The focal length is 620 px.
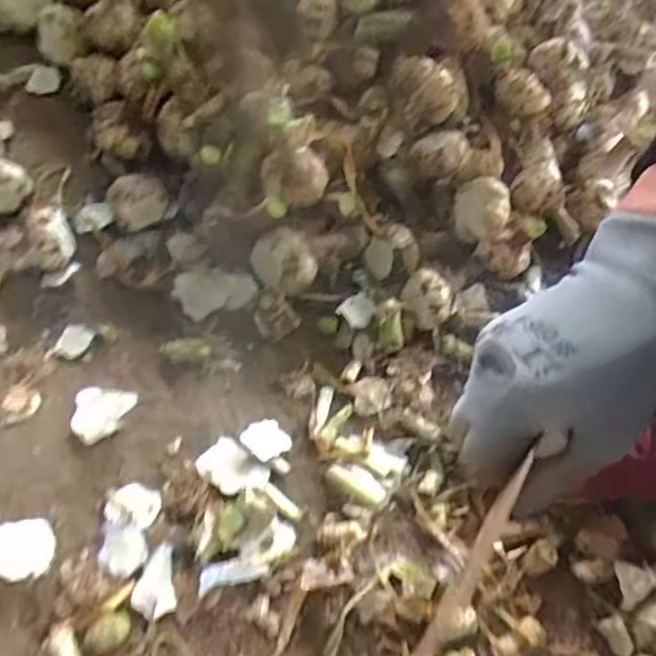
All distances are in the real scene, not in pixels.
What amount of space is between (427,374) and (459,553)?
134mm

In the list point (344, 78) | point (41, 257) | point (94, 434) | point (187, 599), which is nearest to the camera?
point (187, 599)

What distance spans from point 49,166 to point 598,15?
57.2 cm

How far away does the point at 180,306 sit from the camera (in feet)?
1.656

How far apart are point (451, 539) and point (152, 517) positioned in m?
0.199

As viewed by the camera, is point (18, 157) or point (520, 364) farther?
point (18, 157)

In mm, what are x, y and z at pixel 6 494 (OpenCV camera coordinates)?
(-217, 112, 419)

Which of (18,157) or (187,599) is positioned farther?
(18,157)

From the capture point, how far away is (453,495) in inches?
16.87

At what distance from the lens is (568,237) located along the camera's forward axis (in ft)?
1.811

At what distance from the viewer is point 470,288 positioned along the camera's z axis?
530 millimetres

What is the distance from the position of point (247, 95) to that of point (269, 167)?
0.083 m

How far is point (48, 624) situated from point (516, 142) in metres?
0.520

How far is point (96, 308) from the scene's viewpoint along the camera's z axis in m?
0.490

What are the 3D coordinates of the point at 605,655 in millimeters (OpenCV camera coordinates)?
(173, 204, 386)

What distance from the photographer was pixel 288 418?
463 millimetres

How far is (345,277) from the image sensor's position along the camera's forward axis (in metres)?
0.531

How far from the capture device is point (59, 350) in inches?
18.86

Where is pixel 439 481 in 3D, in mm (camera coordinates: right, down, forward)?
(79, 108, 435)

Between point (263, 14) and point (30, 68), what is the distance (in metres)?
0.238

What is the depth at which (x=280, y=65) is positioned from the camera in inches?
20.40

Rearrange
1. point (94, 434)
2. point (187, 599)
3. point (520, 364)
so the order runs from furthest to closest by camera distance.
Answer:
point (94, 434) → point (187, 599) → point (520, 364)

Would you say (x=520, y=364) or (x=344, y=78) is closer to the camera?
(x=520, y=364)
